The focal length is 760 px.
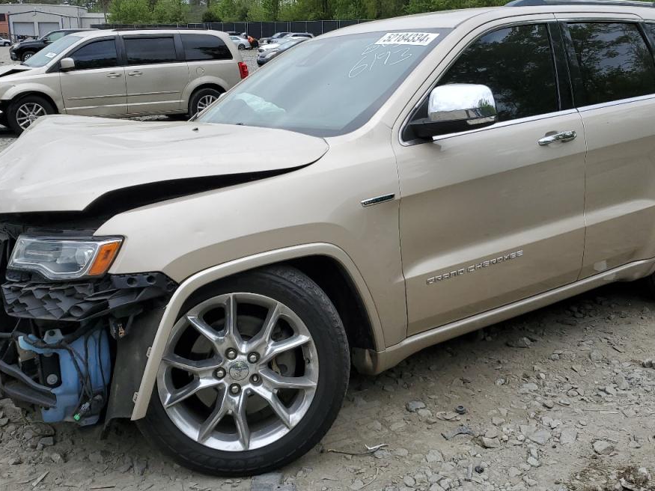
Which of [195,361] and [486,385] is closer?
[195,361]

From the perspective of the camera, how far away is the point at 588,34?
4.19 m

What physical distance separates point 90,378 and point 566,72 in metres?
2.81

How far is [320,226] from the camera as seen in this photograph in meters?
3.03

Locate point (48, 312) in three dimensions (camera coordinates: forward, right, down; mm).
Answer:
(2697, -986, 236)

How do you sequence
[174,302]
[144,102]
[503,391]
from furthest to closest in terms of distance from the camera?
[144,102] → [503,391] → [174,302]

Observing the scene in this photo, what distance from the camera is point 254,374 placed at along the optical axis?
118 inches

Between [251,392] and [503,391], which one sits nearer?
[251,392]

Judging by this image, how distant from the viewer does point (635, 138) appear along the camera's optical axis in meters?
4.16

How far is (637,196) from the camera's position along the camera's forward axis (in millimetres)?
4235

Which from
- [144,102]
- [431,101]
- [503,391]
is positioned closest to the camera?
[431,101]

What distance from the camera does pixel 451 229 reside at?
345cm

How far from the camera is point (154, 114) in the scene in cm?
1378

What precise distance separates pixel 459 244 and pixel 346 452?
1.06 metres

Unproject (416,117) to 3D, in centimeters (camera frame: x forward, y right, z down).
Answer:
(338, 40, -57)

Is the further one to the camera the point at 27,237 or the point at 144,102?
the point at 144,102

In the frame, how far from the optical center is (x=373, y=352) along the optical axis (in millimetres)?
3356

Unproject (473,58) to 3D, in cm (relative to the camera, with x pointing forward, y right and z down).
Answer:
(366, 70, -90)

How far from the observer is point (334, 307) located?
318 cm

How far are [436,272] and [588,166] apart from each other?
45.6 inches

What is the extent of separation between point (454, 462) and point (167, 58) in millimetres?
11628

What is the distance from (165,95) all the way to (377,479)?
11.4m

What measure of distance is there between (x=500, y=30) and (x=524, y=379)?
1.80m
